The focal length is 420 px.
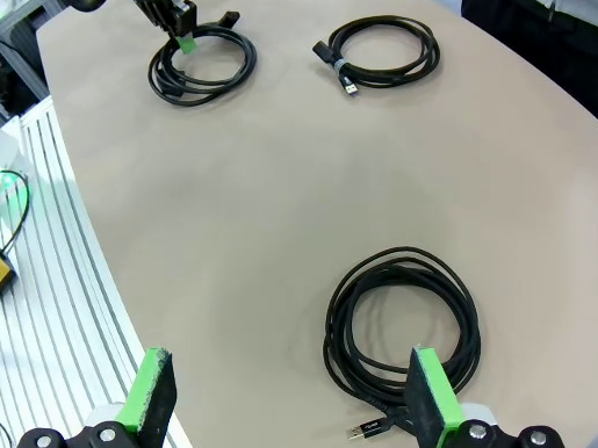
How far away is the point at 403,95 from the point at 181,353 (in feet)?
1.269

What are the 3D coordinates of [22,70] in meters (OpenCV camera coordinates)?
(-1.258, -0.739, 1.548)

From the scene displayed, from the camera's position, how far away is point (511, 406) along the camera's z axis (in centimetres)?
31.0

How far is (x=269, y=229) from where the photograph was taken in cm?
43.0

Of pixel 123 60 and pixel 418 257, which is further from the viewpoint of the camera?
pixel 123 60

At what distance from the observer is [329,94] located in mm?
508

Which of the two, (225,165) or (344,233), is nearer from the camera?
(344,233)

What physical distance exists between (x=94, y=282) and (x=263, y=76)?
1.340ft

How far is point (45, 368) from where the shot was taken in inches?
21.72

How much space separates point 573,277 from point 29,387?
76.2 cm

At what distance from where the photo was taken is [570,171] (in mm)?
406

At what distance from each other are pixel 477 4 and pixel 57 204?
33.92 inches

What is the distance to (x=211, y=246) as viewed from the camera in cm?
43.3

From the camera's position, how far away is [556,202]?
39.2 centimetres

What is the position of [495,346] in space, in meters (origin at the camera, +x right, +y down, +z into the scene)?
(0.178, 0.107, 0.339)

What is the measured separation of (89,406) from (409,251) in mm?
488

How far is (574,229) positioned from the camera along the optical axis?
0.375 metres

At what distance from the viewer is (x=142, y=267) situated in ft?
1.426

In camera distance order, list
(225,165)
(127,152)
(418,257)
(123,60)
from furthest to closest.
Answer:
(123,60), (127,152), (225,165), (418,257)

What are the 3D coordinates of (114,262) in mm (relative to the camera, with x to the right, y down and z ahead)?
(-209, 42, 443)

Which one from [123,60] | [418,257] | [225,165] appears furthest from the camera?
[123,60]

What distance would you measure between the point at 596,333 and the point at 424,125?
293 millimetres

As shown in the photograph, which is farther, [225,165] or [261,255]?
[225,165]
